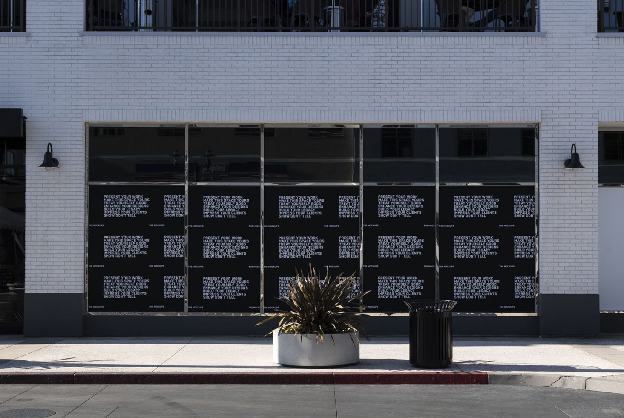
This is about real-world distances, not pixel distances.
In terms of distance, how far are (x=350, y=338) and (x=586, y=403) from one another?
342 centimetres

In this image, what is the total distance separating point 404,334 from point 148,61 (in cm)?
725

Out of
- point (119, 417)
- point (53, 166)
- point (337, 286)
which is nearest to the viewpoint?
point (119, 417)

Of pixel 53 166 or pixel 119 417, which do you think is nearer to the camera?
pixel 119 417

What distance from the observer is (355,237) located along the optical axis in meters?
14.4

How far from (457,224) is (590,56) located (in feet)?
13.6

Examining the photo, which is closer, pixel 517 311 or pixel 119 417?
pixel 119 417

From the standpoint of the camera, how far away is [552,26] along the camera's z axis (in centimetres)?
1437

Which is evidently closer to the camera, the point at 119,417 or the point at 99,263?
the point at 119,417

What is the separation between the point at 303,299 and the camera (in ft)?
36.1

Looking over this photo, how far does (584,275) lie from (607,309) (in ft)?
4.53

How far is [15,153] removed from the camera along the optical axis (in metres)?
14.6

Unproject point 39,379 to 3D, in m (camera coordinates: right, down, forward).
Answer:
(-3.79, 2.37, 10.28)

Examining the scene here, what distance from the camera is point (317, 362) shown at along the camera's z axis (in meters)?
10.8

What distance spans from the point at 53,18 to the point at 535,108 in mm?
9517

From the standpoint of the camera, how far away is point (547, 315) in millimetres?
14141

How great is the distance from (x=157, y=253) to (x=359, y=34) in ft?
19.0

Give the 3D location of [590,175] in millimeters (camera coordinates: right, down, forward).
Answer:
(5343, -650, 14203)

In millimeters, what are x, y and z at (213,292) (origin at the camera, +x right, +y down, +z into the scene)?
(-1909, 1615, 14344)

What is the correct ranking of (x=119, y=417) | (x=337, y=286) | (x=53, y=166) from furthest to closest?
1. (x=53, y=166)
2. (x=337, y=286)
3. (x=119, y=417)

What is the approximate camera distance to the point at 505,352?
12.2 meters

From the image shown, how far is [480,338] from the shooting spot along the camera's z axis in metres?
14.0

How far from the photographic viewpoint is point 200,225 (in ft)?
47.1
